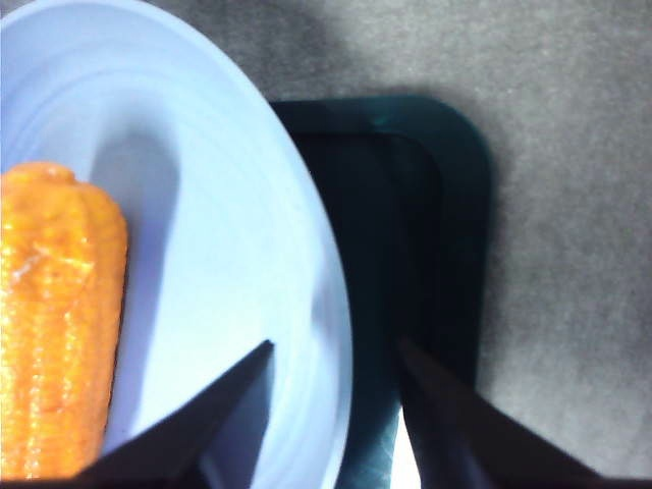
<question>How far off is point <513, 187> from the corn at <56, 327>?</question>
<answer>They're about 14.0 cm apart.</answer>
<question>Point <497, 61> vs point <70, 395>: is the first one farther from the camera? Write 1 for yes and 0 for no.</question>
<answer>0</answer>
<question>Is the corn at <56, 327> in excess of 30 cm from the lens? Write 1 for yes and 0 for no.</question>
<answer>0</answer>
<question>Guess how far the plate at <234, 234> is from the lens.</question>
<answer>About 15.3 cm.</answer>
